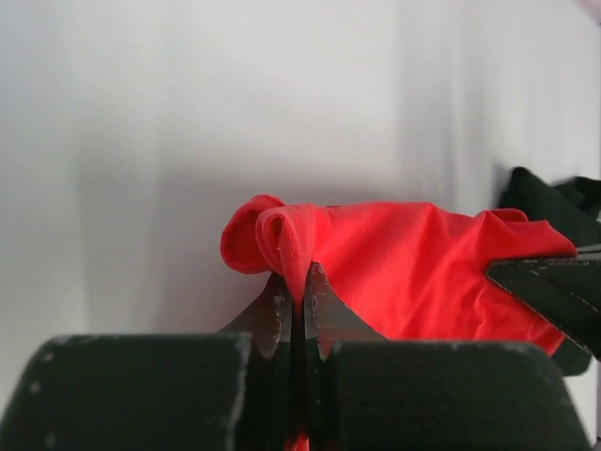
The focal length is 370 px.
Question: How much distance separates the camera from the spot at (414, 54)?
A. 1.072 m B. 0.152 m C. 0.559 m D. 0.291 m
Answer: D

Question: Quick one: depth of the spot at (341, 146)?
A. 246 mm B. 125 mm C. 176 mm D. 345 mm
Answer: A

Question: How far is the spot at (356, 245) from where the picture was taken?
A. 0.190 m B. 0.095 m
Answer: A

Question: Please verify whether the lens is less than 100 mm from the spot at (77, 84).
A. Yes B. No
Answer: B

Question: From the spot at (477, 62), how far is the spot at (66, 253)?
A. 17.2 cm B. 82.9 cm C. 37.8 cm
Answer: C

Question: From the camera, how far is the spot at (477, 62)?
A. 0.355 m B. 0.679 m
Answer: A

